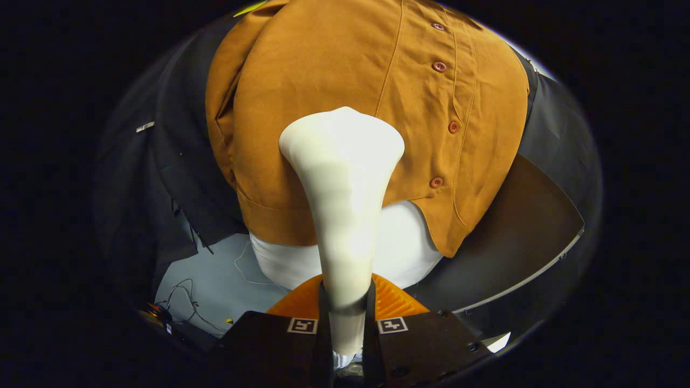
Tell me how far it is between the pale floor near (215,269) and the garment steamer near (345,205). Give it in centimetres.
My estimate is 129.1cm.
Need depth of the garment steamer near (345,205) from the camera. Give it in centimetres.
10.9cm or so.
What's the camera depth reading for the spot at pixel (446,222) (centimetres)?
21.2cm, roughly.
